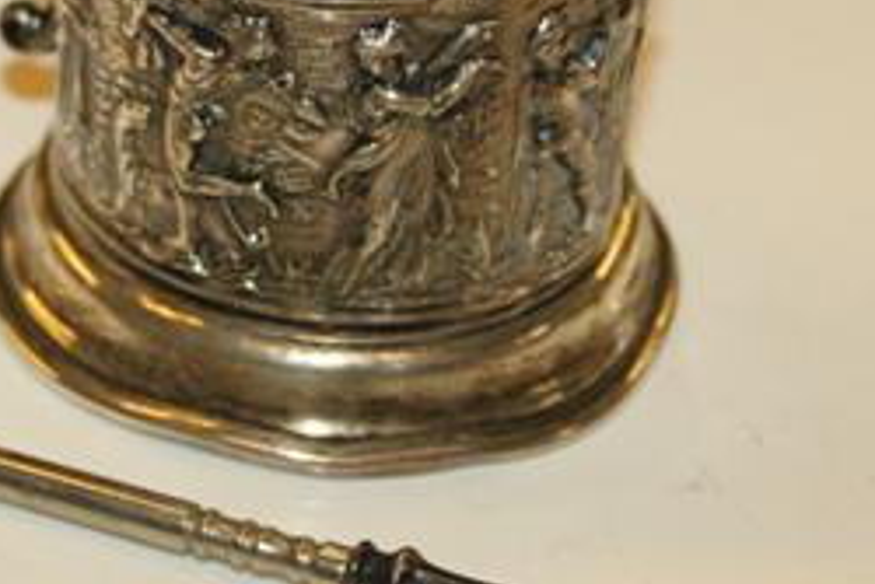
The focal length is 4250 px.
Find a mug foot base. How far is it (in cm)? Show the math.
Position in the image: (327, 365)
Edge pixels: (5, 323), (642, 372)
Apparent size = sqrt((642 - 5)**2 + (372 - 323)**2) = 639 px
True size ~ 7.7 cm
Depth = focal length * true size / apparent size = 4250 * 7.7 / 639 = 51.2 cm
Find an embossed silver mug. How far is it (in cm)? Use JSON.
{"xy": [264, 92], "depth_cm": 48.6}
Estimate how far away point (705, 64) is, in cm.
59.7
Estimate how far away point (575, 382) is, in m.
0.518
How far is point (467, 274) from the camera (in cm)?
50.3
